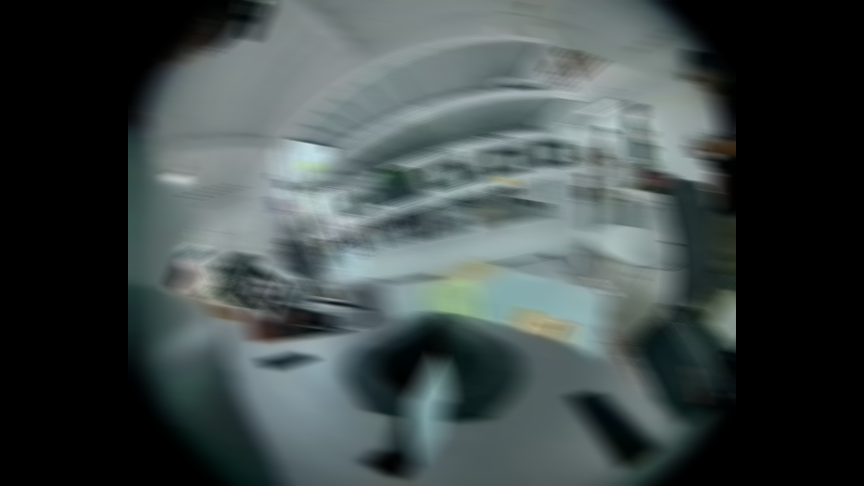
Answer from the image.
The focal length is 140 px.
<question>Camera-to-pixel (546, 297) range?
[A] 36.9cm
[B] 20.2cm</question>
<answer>A</answer>
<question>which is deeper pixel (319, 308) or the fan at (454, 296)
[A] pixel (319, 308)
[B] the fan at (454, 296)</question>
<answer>B</answer>
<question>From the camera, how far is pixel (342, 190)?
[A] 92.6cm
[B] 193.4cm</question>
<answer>A</answer>
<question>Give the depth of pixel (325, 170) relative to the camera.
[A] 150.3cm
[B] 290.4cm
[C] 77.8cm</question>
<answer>C</answer>
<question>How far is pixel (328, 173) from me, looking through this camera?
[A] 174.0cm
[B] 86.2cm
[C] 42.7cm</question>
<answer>B</answer>
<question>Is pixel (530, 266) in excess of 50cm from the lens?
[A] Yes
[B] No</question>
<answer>A</answer>
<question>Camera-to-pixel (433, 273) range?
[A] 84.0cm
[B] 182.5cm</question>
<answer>A</answer>
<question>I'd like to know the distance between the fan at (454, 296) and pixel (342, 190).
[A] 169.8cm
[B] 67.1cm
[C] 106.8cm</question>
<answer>C</answer>
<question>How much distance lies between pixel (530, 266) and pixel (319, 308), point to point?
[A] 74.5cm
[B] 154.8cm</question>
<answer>B</answer>
